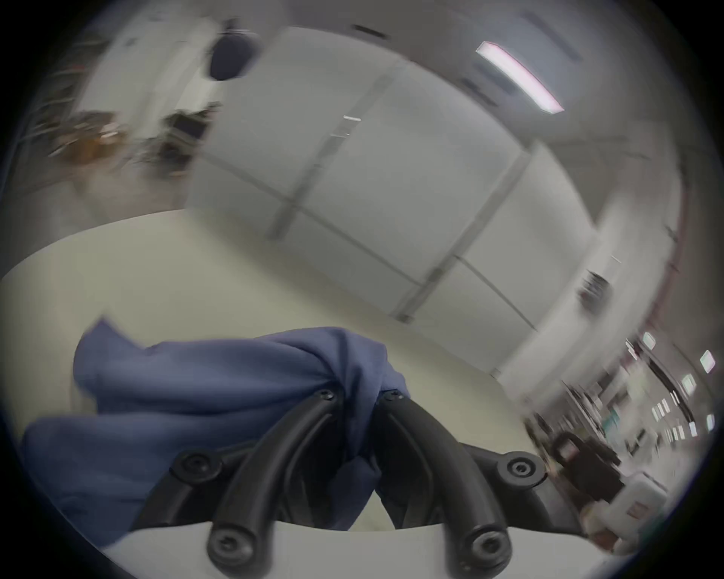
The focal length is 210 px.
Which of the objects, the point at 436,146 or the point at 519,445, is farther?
the point at 436,146

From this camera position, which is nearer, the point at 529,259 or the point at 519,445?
the point at 519,445

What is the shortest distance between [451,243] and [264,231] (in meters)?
1.179

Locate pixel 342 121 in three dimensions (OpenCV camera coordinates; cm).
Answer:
(-11.1, -97.8, 99.0)

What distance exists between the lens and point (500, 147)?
96.7 centimetres

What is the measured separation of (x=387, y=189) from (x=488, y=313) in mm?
1121

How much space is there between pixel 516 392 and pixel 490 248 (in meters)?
1.774

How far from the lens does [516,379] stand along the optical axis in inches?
75.21

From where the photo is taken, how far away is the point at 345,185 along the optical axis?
3.741 ft

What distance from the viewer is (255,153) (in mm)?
1059

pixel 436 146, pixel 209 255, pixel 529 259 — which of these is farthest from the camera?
pixel 529 259

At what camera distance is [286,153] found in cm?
106.3

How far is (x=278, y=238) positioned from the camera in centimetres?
127.3

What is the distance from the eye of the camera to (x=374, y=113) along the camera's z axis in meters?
0.966

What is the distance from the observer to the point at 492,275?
1.293 meters

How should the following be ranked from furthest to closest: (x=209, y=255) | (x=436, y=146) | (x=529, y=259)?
(x=529, y=259), (x=436, y=146), (x=209, y=255)

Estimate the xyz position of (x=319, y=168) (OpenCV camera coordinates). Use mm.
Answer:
(-246, -710, 1106)

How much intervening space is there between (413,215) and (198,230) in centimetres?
108.7

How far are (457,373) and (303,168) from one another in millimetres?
1394

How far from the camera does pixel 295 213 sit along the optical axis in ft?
3.967

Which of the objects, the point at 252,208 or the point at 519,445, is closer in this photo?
the point at 519,445

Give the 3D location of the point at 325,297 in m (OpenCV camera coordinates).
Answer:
(-0.140, 0.026, 0.820)

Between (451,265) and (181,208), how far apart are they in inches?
79.24
